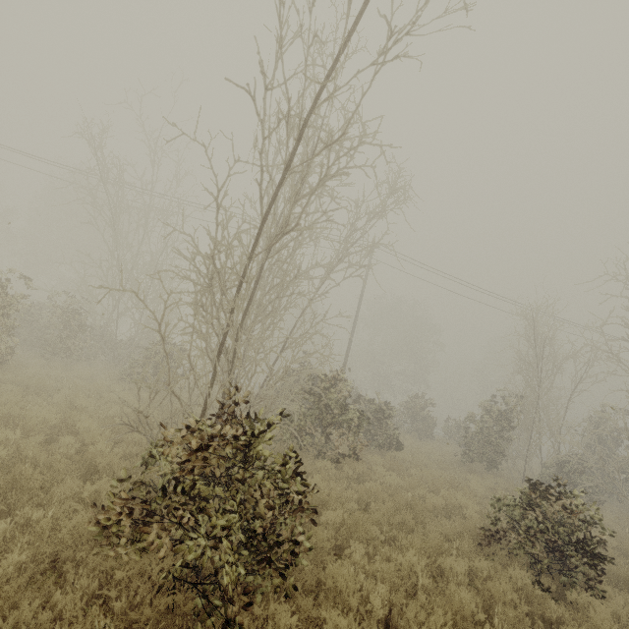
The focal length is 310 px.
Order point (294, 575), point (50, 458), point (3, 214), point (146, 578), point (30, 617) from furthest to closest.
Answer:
point (3, 214), point (50, 458), point (294, 575), point (146, 578), point (30, 617)

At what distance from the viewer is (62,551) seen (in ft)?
13.8

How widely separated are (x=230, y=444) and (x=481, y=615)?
15.9ft

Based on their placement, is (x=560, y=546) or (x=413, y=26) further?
(x=560, y=546)

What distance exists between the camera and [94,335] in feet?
60.8

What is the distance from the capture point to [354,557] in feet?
17.9

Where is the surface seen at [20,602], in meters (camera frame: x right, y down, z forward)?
(-2.87, 2.81, 3.07)

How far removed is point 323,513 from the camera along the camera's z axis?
6605 millimetres

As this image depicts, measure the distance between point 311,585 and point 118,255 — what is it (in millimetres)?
18853

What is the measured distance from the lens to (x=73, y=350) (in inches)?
638

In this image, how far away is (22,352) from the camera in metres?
16.0

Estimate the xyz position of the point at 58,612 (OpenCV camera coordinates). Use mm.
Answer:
(-2673, 3114, 3283)

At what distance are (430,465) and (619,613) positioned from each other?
8979 mm

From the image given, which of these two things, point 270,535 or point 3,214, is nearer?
point 270,535

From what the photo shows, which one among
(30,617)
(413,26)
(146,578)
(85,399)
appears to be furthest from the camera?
(85,399)

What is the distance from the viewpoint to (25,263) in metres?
34.3

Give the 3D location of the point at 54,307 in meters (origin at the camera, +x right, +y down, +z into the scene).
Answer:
(-12.44, -0.35, 15.05)

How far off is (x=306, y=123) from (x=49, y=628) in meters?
6.54

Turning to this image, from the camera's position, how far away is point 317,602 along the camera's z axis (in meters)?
4.37

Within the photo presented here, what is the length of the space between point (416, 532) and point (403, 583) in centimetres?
262

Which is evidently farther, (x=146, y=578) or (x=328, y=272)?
(x=328, y=272)
